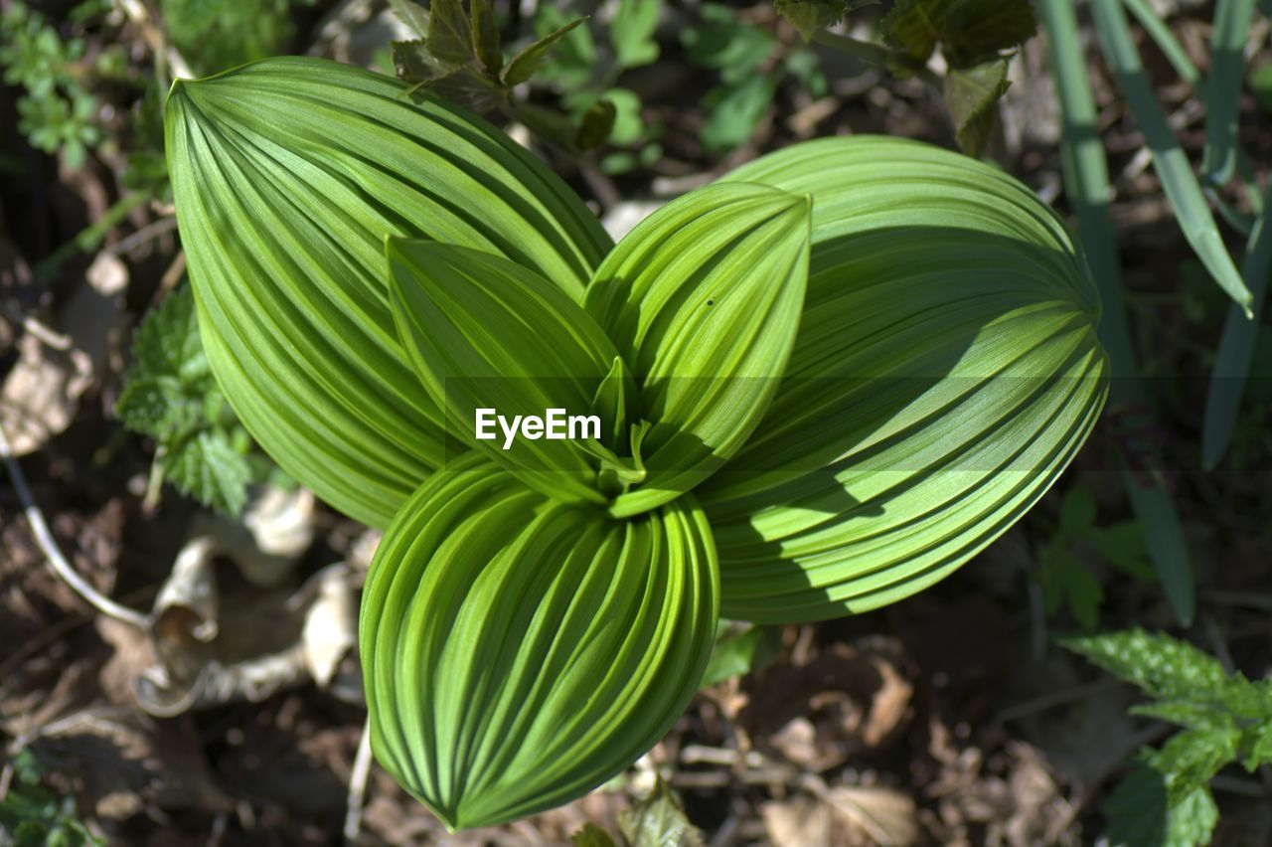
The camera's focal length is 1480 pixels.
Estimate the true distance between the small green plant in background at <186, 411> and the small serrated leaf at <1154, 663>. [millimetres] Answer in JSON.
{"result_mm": 347}
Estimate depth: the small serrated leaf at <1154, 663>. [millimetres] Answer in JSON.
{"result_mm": 500}
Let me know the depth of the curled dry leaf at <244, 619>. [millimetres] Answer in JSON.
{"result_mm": 615}
